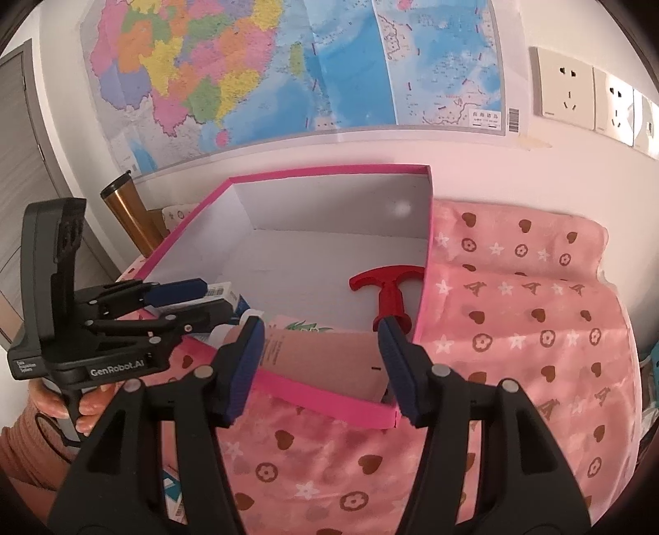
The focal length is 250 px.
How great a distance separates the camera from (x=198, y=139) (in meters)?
0.381

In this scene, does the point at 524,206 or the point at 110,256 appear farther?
the point at 110,256

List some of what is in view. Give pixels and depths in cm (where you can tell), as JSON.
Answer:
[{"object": "brown metal cup", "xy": [124, 206], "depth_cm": 40.5}, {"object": "pink cloth", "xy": [515, 329], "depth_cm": 18.9}, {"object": "barcode", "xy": [218, 292]}]

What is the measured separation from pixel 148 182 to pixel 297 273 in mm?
520

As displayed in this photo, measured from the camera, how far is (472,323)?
217 millimetres

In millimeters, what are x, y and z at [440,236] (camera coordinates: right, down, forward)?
(153, -28, 294)

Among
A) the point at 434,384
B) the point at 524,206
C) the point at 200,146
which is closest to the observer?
the point at 434,384

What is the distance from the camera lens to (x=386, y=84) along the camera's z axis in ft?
0.742

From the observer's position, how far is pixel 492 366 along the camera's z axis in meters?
0.175

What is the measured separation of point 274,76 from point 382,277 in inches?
11.24

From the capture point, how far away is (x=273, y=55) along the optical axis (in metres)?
0.240

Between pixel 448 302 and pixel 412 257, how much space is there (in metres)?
0.073

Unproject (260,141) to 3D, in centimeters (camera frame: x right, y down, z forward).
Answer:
(-8.8, -17.5, 34.3)

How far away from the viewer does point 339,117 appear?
0.277 m

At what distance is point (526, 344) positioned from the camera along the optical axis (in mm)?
173

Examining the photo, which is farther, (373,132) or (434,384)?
(373,132)

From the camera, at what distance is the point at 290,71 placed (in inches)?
9.93

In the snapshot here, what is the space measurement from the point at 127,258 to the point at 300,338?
4.642ft
